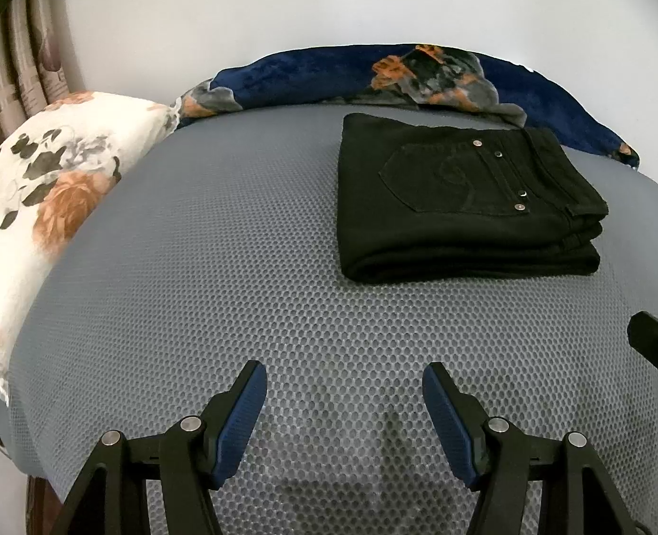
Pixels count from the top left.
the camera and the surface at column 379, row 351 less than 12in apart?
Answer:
Yes.
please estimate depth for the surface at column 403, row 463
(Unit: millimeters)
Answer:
109mm from the camera.
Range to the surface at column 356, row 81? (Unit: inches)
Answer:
About 16.9in.
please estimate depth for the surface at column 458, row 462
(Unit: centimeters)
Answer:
That's 6.4cm.
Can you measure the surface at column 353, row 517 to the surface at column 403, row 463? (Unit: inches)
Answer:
That's roughly 1.4in.
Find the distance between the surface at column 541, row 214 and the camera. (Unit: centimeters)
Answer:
19.3cm.
